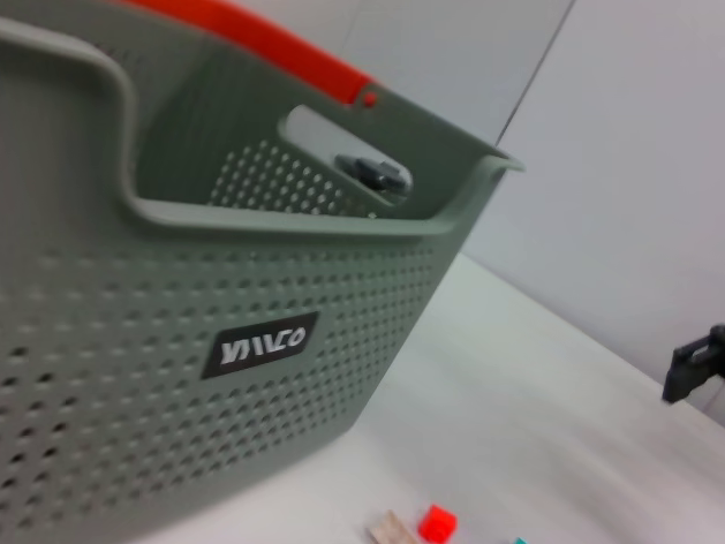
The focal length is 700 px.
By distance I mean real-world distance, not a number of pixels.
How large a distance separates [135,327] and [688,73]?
80.0 centimetres

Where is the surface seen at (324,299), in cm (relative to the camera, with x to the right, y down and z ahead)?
(-1.6, 1.1, 28.6)

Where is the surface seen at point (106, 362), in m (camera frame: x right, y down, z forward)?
(-0.077, 0.027, 0.210)

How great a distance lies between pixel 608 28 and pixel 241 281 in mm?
775

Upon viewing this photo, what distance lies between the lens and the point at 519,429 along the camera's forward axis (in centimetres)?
56.1

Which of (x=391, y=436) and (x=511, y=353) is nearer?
(x=391, y=436)

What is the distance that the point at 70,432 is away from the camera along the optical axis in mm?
217

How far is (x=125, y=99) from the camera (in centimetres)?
15.8

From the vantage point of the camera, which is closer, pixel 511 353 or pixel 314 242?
pixel 314 242

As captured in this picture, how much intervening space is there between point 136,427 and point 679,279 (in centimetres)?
77.0

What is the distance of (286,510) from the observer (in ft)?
1.156

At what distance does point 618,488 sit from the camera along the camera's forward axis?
0.552m

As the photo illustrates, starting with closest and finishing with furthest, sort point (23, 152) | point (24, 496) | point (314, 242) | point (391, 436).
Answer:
1. point (23, 152)
2. point (24, 496)
3. point (314, 242)
4. point (391, 436)

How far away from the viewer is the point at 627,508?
53.0 cm

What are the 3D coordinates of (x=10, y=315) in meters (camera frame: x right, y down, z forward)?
(-0.088, 0.011, 0.177)

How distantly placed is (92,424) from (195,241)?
69 mm

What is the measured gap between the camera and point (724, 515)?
60.4 cm

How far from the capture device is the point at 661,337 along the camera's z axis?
87.3cm

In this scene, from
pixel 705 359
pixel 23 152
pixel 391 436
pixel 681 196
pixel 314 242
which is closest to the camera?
pixel 23 152

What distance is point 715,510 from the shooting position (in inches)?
23.79

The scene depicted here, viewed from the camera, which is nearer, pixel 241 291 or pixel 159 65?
pixel 241 291

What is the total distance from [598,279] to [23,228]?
828mm

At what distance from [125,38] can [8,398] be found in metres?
0.306
